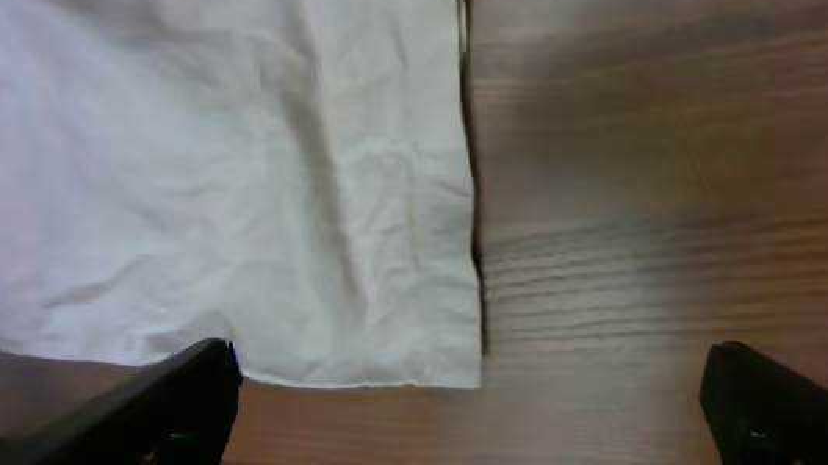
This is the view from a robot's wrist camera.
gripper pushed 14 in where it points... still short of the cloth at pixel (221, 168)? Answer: Nope.
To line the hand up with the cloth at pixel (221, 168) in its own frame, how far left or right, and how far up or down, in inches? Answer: 5.7 in to the left, 1.7 in down.
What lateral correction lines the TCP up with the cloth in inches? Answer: 5.7 in to the left.
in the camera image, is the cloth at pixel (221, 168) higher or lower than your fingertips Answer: Higher.
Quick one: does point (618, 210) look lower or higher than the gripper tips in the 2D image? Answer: Higher.
